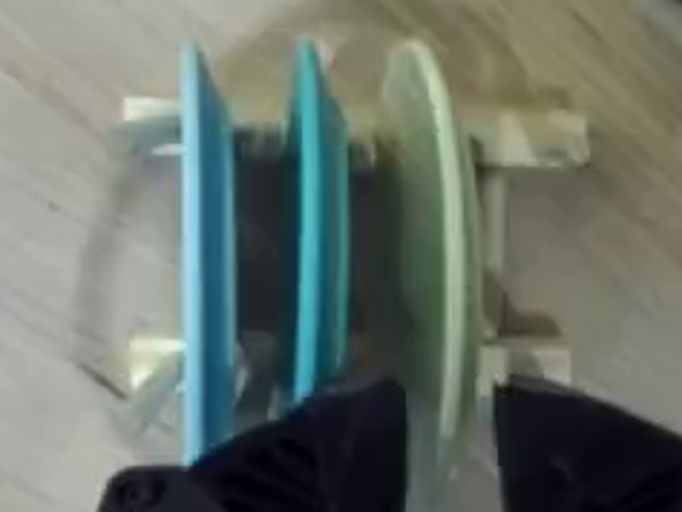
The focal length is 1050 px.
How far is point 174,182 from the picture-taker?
0.310m

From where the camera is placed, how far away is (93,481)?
0.326 meters

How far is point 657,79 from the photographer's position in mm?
299

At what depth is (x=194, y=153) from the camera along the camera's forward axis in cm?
20.4

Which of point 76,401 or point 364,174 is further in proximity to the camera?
point 76,401

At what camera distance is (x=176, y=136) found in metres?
0.290

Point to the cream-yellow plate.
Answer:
(427, 197)

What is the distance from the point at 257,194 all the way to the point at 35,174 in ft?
0.209

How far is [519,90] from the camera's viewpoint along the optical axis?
30.1 cm

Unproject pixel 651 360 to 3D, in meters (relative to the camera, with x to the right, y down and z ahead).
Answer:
(0.095, 0.032, 0.313)

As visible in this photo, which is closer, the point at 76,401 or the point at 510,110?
the point at 510,110

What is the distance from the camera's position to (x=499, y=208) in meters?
0.297

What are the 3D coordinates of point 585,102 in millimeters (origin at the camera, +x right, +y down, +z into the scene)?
(71, -44, 301)

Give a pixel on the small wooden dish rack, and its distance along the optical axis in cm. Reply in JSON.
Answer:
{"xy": [522, 133], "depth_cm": 28.6}

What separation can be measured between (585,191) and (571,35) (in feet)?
0.146

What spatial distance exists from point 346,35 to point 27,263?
113mm

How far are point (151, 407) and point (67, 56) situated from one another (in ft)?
0.333

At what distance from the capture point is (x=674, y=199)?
0.304m

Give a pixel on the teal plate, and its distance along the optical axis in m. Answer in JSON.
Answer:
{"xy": [320, 225], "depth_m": 0.217}
